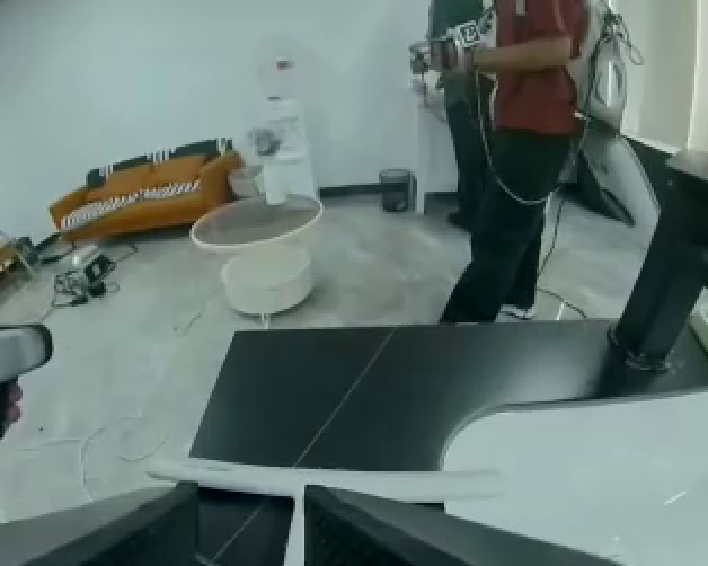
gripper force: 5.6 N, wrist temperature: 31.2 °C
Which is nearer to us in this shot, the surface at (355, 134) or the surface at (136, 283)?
The surface at (136, 283).
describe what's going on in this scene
it's a room with pale walls and a grey floor, with an orange sofa and a low round table towards the back. a person in a red top and dark trousers is standing holding some kind of device, with someone else partly visible behind them. in the foreground there's a black surface with a white piece on it, and the dark gripper jaws are at the bottom around a thin white bar.
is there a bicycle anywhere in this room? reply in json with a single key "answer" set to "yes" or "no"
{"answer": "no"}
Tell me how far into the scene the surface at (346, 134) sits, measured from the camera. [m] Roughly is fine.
Around 2.7 metres.
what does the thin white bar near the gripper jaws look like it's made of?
it looks like it's made of smooth white plastic.
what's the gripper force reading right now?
5.6 N
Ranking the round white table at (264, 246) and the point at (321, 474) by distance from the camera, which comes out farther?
The round white table.
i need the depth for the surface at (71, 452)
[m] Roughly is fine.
Around 0.9 metres.
